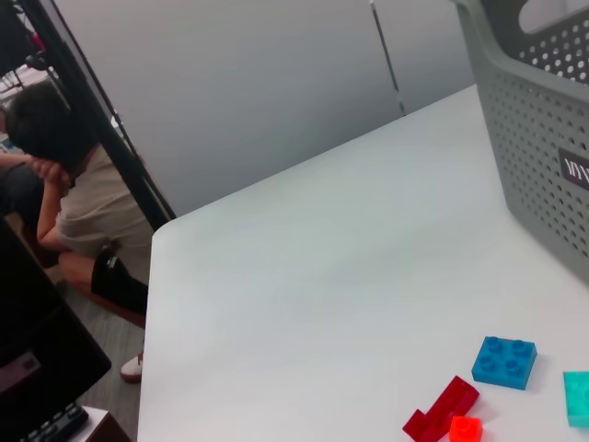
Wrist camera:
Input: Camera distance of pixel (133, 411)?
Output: about 159.3cm
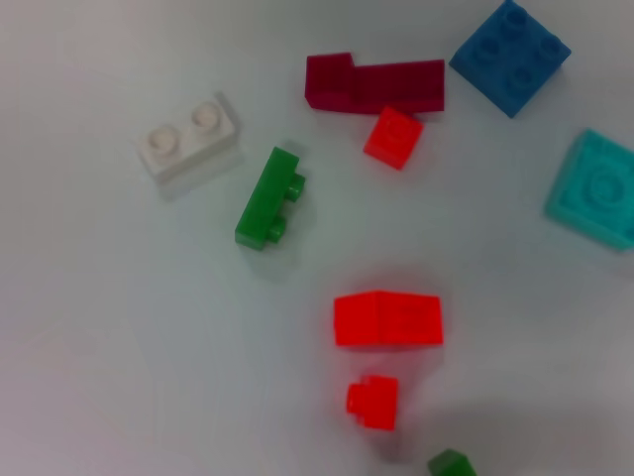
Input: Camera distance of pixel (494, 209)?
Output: about 21.6cm
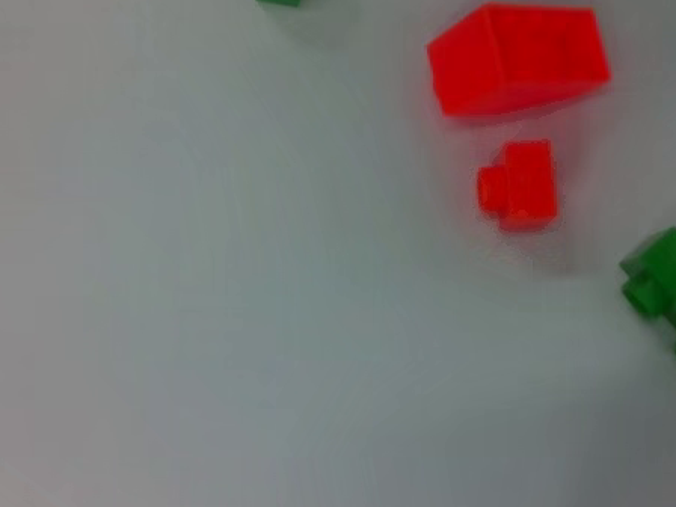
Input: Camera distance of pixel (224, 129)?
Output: about 19.6cm
